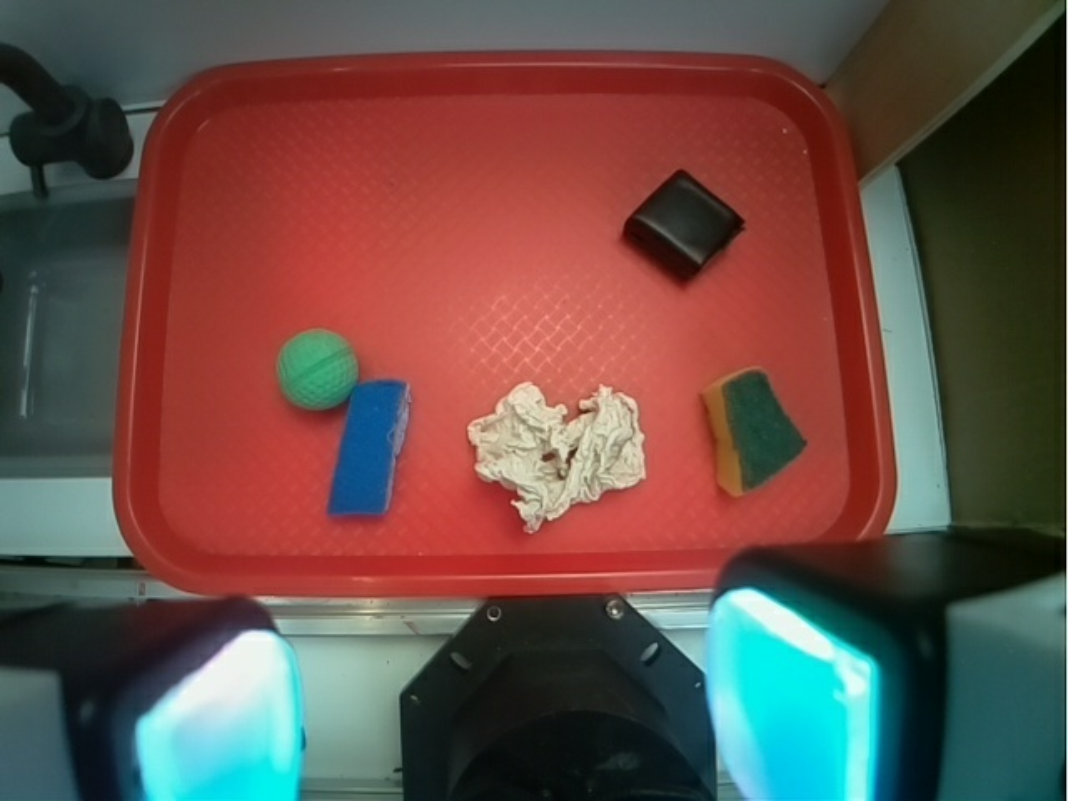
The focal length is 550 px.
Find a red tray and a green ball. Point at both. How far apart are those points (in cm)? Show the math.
Red tray: at (503, 102), depth ≈ 31.2 cm
Green ball: at (316, 367), depth ≈ 25.8 cm
Gap in the image plane ≈ 18.0 cm
Depth gap = 31.2 − 25.8 = 5.4 cm
Distance = √(gap in the image plane² + depth gap²) = √(18.0² + 5.4²) = 18.8 cm
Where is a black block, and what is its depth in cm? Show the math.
Pixel: (683, 222)
Opposite edges: (650, 195), (713, 257)
Size in pixels = √((713 − 650)² + (257 − 195)²) = 88 px
Actual size ≈ 4.6 cm
Depth = focal length × actual size / size in pixels = 550 × 4.6 / 88 = 28.8 cm
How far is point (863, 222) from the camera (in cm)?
29.6
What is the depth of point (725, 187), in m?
0.308
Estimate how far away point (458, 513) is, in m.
0.289
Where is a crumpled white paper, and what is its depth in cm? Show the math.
Pixel: (558, 451)
Opposite edges: (482, 478), (637, 407)
Size in pixels = √((637 − 482)² + (478 − 407)²) = 170 px
Actual size ≈ 8.7 cm
Depth = focal length × actual size / size in pixels = 550 × 8.7 / 170 = 28.1 cm
